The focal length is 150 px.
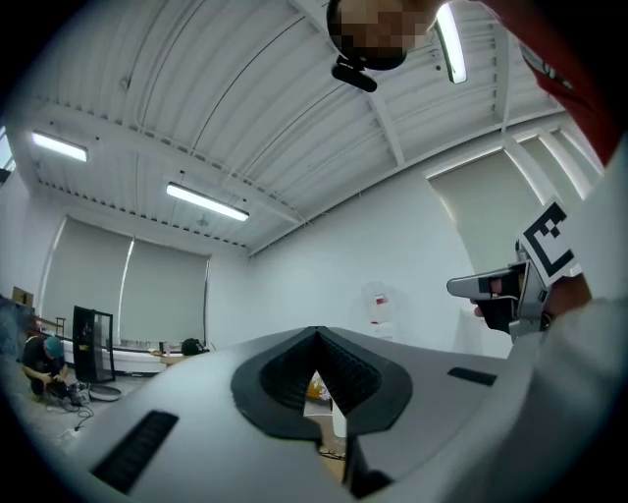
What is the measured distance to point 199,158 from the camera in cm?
140.1

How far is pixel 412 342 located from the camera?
1366mm

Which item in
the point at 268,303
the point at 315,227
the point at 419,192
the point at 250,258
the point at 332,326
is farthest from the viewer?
the point at 250,258

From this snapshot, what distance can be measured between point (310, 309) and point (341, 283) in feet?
2.32

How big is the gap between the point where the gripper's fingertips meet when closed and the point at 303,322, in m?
2.50

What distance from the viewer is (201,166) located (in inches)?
55.11

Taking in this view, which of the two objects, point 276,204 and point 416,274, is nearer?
point 416,274

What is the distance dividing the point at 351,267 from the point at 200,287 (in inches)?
122.79

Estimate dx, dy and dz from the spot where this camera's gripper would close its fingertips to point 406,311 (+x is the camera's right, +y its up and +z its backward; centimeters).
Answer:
(107.8, -63.3, -137.1)

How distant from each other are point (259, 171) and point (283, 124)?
2.476 ft

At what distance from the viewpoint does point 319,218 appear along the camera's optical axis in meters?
2.47

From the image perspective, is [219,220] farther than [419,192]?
Yes

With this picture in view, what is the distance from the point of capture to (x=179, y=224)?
8.135 feet

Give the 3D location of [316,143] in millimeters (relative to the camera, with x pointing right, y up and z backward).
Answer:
(46, 1386, -1638)

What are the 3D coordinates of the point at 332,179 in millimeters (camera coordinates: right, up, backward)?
(308, 1172, -2208)

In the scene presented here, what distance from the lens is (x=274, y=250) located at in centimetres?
306.9

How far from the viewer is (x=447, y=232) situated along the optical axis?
4.364 ft

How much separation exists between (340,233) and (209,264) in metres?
2.90

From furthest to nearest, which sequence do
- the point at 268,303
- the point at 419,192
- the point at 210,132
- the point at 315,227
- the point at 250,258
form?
the point at 250,258
the point at 268,303
the point at 315,227
the point at 419,192
the point at 210,132

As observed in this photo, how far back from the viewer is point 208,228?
9.332 feet

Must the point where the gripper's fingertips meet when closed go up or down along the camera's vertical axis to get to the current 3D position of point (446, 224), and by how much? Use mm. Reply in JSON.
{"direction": "up", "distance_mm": 377}

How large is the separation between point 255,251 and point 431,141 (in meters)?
3.87

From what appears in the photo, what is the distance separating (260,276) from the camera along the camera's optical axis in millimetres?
3224

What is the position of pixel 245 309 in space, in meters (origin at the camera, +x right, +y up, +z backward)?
(-1.595, -1.366, -3.228)

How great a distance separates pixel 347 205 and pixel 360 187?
33.9 cm

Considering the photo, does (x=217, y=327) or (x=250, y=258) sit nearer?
(x=217, y=327)

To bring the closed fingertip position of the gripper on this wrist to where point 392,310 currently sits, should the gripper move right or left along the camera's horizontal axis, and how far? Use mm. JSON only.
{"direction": "right", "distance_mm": 938}
